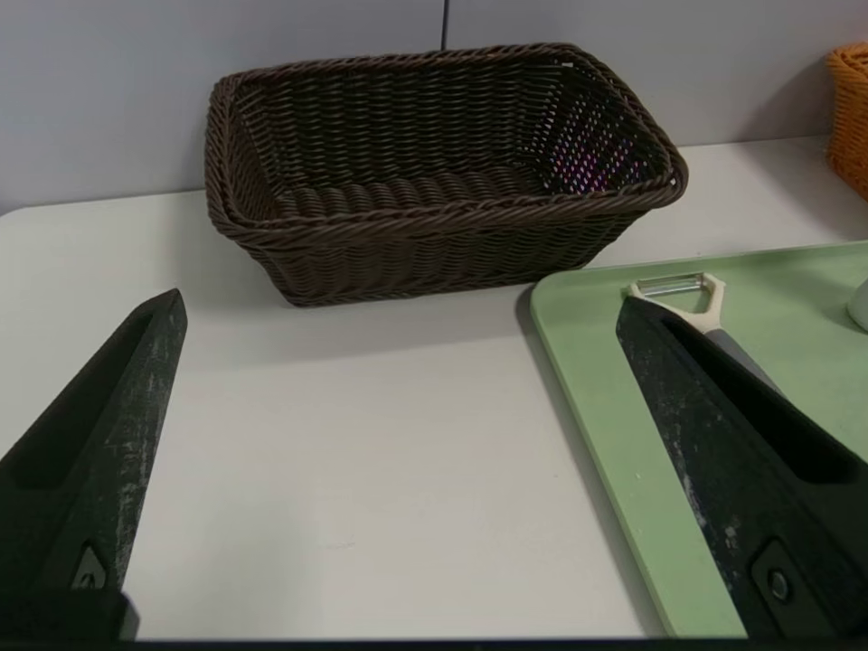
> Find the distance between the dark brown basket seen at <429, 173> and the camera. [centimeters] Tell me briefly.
Depth: 51.3 centimeters.
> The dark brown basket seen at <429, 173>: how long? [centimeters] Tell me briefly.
Best guess, 29.5 centimeters.
